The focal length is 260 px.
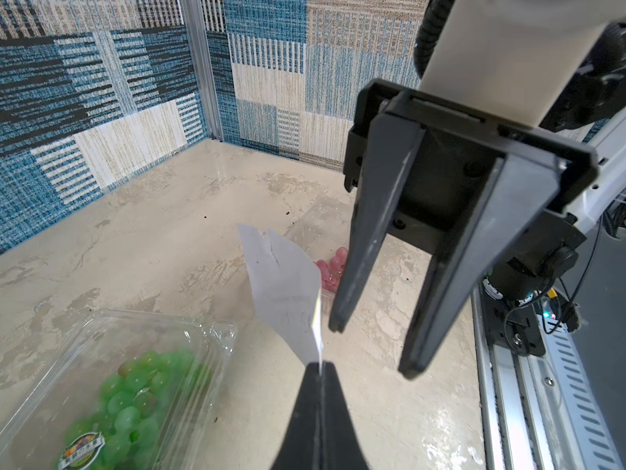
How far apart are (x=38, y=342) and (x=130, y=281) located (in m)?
0.108

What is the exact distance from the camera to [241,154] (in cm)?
71.1

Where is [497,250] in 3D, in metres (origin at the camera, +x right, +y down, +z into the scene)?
(0.062, 0.005, 0.086)

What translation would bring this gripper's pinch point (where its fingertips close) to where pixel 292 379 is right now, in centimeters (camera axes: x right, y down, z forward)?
(-2.8, 10.8, 21.4)

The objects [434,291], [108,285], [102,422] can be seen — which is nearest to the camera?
[434,291]

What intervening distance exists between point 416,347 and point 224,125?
872 millimetres

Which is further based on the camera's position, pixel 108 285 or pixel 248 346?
pixel 108 285

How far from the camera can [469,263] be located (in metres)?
0.085

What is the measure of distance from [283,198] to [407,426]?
429mm

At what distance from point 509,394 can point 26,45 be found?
827mm

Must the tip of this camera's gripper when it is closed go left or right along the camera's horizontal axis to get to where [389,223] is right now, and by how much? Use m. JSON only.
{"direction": "right", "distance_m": 0.023}

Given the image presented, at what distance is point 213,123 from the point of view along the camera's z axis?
0.804 m

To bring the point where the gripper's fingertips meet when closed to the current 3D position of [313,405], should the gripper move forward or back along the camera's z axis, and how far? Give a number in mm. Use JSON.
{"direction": "back", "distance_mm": 22}

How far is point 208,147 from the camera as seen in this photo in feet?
2.412

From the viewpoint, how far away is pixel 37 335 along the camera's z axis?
1.111 feet

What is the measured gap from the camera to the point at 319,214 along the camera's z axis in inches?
21.28

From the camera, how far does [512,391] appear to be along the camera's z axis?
31.0 centimetres

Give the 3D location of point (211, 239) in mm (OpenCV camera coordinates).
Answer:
(-179, 7, 475)

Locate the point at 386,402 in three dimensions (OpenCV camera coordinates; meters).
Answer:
(0.083, 0.175, 0.297)

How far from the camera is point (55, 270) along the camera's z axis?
41.1 centimetres

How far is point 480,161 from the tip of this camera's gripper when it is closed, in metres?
0.100

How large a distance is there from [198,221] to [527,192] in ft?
1.676

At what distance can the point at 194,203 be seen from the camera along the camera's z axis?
54.8 cm

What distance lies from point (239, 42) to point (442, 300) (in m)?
0.775

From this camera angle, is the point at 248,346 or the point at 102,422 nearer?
the point at 102,422

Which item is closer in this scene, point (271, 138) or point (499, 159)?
point (499, 159)

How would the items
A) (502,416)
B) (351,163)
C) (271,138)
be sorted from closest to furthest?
(351,163)
(502,416)
(271,138)
